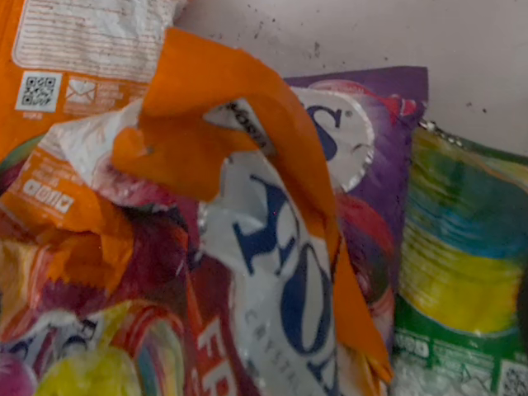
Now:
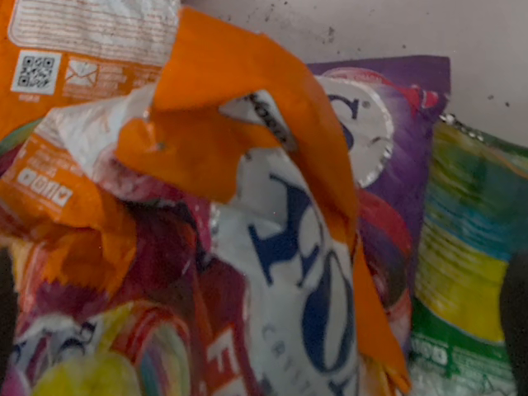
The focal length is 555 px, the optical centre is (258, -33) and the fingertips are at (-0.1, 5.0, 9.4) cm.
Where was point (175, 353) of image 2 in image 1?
[170, 346]
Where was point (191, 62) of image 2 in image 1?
[174, 74]
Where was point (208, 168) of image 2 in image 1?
[193, 170]
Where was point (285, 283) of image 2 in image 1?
[265, 272]
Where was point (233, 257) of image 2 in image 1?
[220, 253]
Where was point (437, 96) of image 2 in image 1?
[415, 103]
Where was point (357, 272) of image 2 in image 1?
[339, 269]
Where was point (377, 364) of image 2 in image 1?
[360, 355]
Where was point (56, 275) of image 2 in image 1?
[59, 275]
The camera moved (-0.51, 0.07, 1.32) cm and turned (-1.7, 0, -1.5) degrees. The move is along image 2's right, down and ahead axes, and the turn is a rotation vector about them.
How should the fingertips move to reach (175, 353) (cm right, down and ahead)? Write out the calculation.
Match in image 1: (170, 346)
Lens distortion: small
Corrected for the turn = (170, 346) rotated by (1.7, 0, 1.5) degrees = (162, 320)
Shift in y = 320 - 353 = -33 px
Pixels from centre = 320 - (-33) = 353 px
Depth = (focal length × move down - pixels from centre × move ahead) / shift = (555 × 0.07 - 353 × 1.32) / (-33) = (38.85 - 465.96) / (-33) = -427.11 / (-33) = 12.9 cm
Right of the camera ≈ -1.9 cm
Down from the camera ≈ 8.4 cm
From the fingertips = (right, down, depth) - fingertips = (-1.9, 8.4, 12.9) - (-0.1, 5.0, 9.4) = (-1.8, 3.4, 3.5) cm
Would closing now pinch that exact spot? no
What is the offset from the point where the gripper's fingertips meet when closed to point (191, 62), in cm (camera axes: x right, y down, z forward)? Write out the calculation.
Match in image 1: (174, 74)
Lens distortion: small
Corrected for the turn = (174, 74) rotated by (1.7, 0, 1.5) degrees = (172, 55)
Shift in x = 172 - 191 = -19 px
Pixels from centre = 172 - 258 = -86 px
Depth = (focal length × move right - pixels from centre × move ahead) / shift = (555 × (-0.51) - (-86) × 1.32) / (-19) = (-283.05 - (-113.52)) / (-19) = -169.53 / (-19) = 8.9 cm
Right of the camera = (x - centre x) × depth / focal length = (191 - 258) × 8.9 / 555 = -1.1 cm
Down from the camera = (y - centre y) × depth / focal length = (62 - (-33)) × 8.9 / 555 = 1.5 cm
From the fingertips = (right, down, depth) - fingertips = (-1.1, 1.5, 8.9) - (-0.1, 5.0, 9.4) = (-1.0, -3.5, -0.5) cm
Would closing now pinch that exact spot? no
